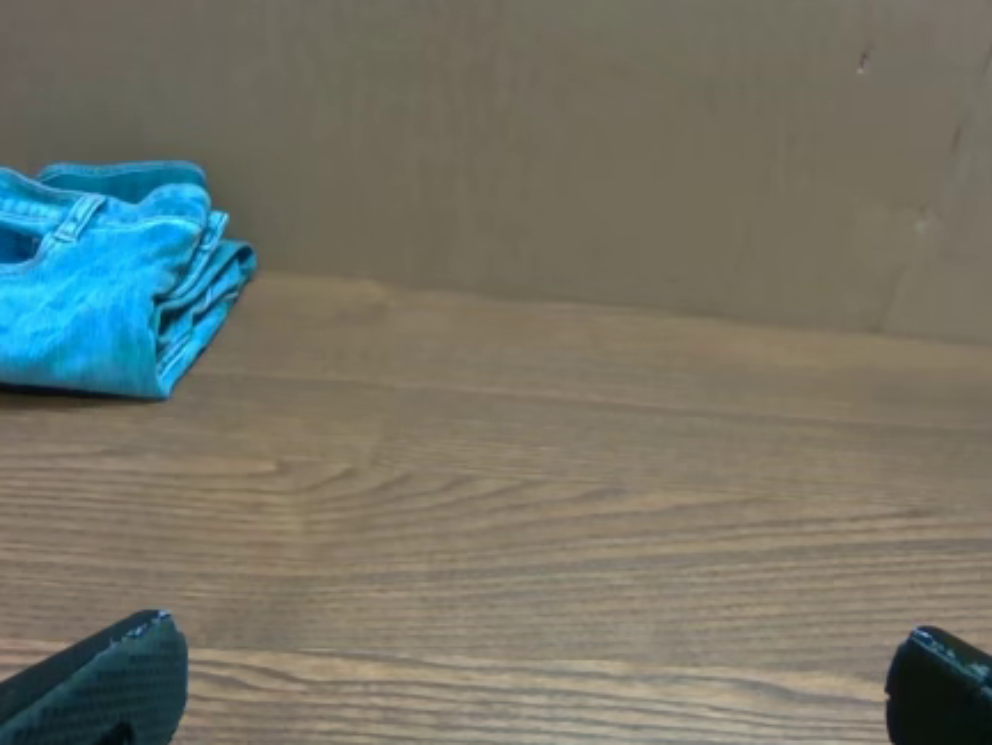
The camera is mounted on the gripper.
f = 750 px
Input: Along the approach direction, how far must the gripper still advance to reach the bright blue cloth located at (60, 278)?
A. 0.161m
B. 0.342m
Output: B. 0.342m
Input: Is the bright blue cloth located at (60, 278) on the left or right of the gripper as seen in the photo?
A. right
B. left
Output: B. left
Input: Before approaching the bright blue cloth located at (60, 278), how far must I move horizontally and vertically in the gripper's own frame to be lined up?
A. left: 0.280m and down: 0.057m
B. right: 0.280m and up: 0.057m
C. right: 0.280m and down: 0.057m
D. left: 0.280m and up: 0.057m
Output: A. left: 0.280m and down: 0.057m
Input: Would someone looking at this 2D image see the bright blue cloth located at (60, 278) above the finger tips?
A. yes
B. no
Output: A. yes
